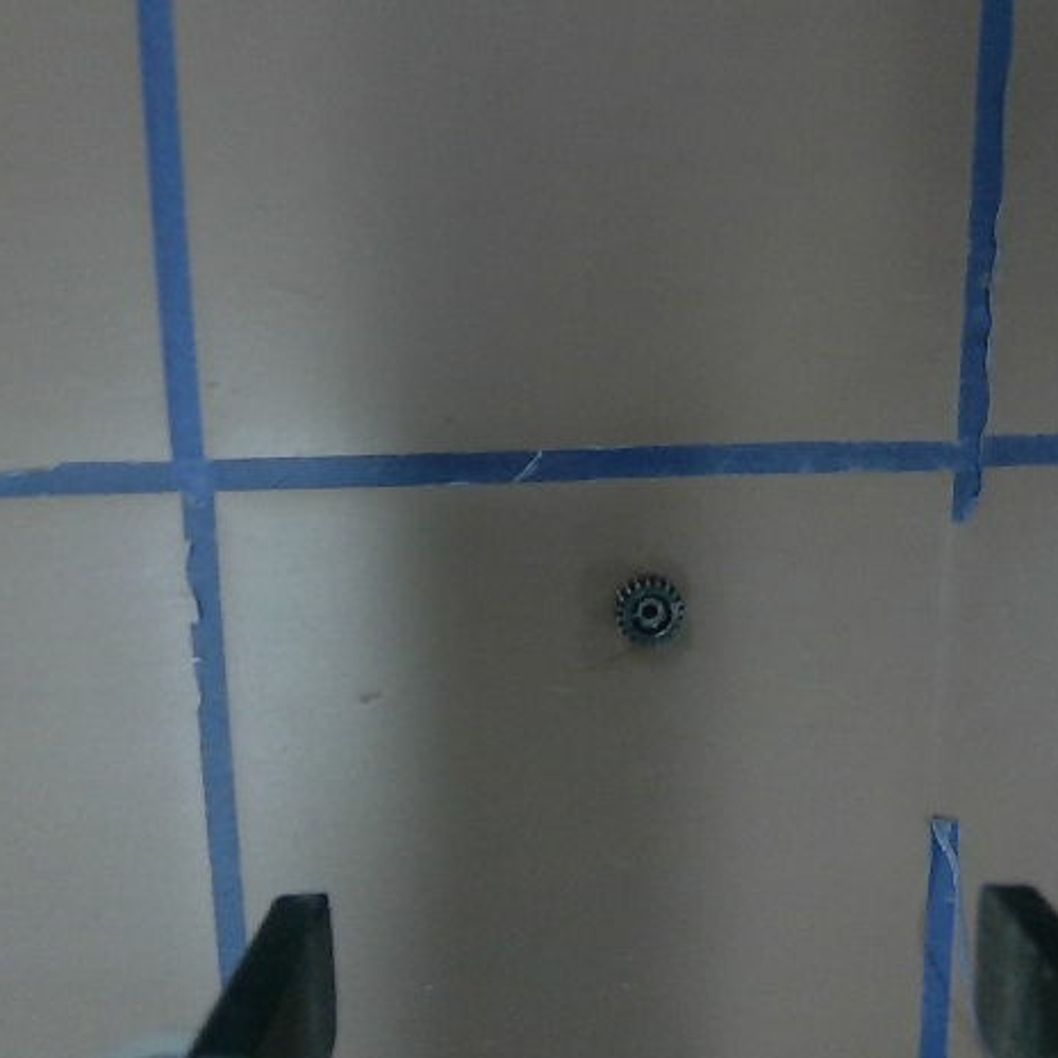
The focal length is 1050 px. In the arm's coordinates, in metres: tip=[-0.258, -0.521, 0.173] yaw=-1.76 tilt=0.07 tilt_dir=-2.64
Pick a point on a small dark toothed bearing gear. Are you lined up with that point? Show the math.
Small dark toothed bearing gear: pixel (647, 601)
Going straight down, the gripper lands at: (584, 619)
Offset right in the picture ≈ 0.020 m
Offset up in the picture ≈ 0.007 m
Picture right, in the arm's axes = (cos(yaw), sin(yaw)) = (cos(-1.76), sin(-1.76)) = (-0.188, -0.982)
Picture up, in the arm's axes = (-sin(yaw), cos(yaw)) = (0.982, -0.188)
Move = offset right · picture right + offset up · picture up = 0.020 · (-0.188, -0.982) + 0.007 · (0.982, -0.188) = (0.003, -0.021) m
New position = tip + move = (-0.258, -0.521) + (0.003, -0.021) = (-0.255, -0.542) m
Distance to move = √(0.003² + (-0.021)²) = 0.021 m
Lined up (within 0.02 m)? 0.021 ≥ 0.02, so no
